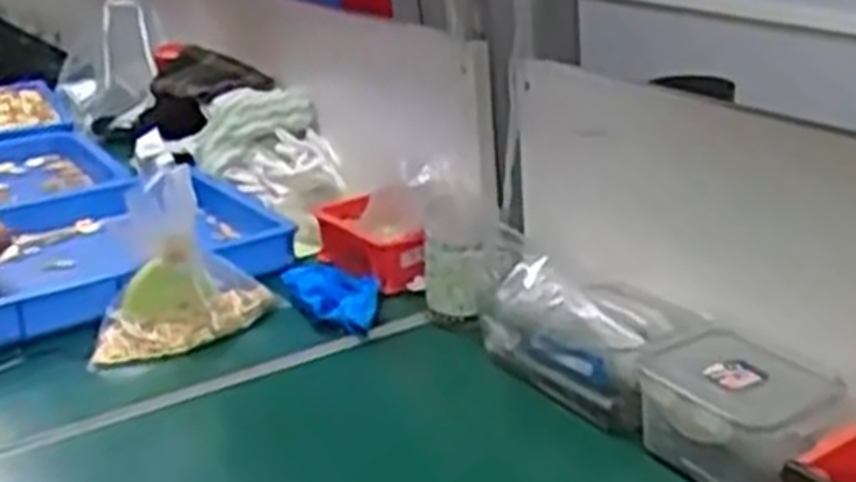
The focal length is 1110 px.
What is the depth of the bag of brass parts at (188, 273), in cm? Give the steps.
Edges: (180, 165), (180, 355)
True size ≈ 16.1 cm
Size in pixels = 355 − 165 = 190 px
Depth = focal length × true size / size in pixels = 1110 × 16.1 / 190 = 94.1 cm
